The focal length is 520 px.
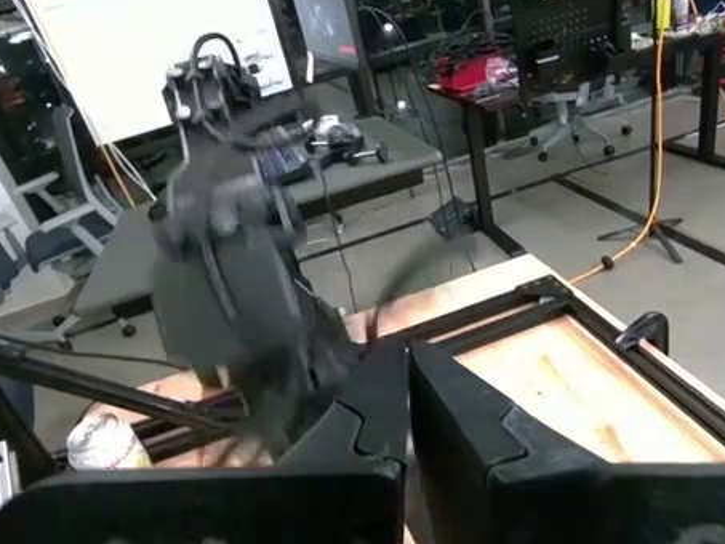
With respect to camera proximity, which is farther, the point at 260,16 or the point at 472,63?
the point at 260,16

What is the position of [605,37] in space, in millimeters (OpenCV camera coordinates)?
(1033, -995, 2164)

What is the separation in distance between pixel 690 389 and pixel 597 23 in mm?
2054

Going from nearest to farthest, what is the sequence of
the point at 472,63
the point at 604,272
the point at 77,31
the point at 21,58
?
the point at 604,272 < the point at 472,63 < the point at 77,31 < the point at 21,58

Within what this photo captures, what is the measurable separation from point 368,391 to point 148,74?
128.86 inches

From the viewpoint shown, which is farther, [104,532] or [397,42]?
[397,42]

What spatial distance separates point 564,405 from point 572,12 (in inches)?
78.97

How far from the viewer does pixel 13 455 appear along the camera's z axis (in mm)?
617

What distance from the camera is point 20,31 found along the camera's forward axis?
3.02 m

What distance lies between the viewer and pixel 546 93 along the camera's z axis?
2170mm

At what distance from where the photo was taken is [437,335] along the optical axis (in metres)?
0.75

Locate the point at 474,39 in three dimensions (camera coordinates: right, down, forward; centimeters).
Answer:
(58.0, -120.4, 265.3)

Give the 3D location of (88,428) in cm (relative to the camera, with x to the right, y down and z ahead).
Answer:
(-29.5, 16.8, 56.1)

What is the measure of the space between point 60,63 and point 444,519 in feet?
11.01

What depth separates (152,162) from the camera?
319.2 cm

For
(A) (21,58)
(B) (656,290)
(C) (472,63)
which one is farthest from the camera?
(A) (21,58)

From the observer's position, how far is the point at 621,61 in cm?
217.8

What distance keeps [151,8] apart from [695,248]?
9.813 feet

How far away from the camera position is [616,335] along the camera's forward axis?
0.65 metres

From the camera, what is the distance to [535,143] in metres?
3.53

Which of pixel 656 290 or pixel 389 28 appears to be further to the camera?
pixel 389 28

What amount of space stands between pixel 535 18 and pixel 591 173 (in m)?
1.45

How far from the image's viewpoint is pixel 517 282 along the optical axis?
81.4 cm
